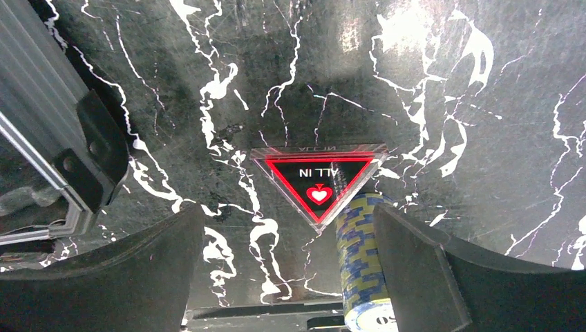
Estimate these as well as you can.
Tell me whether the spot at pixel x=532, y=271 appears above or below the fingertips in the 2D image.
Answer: Below.
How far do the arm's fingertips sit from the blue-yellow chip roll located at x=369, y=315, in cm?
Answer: About 6.6 cm.
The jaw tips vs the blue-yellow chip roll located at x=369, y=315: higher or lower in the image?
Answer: Higher.
